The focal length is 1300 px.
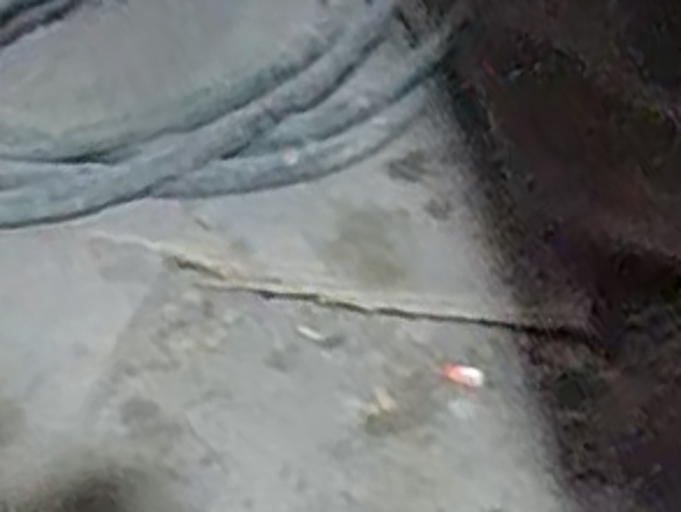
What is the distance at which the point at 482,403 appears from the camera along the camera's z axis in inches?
33.61

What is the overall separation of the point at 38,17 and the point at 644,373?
2.618ft

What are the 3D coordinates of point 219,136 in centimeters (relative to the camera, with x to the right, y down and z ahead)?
(-9.3, -9.2, 100.3)

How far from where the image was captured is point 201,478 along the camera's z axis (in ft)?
2.627

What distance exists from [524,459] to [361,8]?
553 mm

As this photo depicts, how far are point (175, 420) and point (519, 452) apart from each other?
0.731ft

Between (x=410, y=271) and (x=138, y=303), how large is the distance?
0.659ft

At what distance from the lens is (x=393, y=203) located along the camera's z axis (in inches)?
39.58

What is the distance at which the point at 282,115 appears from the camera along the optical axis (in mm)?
1053

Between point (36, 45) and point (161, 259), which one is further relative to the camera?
point (36, 45)

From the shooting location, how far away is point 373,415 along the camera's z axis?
2.775 feet

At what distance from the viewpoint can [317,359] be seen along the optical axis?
89.2 centimetres

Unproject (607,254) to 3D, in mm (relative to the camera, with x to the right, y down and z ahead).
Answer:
(186, -1, 911)

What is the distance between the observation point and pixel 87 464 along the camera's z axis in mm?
782

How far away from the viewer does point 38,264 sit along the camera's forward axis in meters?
0.930

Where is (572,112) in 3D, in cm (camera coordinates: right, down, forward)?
(17.6, -10.8, 99.6)

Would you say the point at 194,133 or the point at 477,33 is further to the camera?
the point at 477,33

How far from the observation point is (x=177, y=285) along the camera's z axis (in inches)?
36.06

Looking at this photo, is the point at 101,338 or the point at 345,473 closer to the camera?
the point at 345,473

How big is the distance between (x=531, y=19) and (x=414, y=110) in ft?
0.389

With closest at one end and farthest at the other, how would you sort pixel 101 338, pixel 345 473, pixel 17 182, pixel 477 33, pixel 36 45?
pixel 345 473
pixel 101 338
pixel 17 182
pixel 477 33
pixel 36 45

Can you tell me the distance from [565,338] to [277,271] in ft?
0.732

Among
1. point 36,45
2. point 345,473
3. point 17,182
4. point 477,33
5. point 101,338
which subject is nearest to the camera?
point 345,473
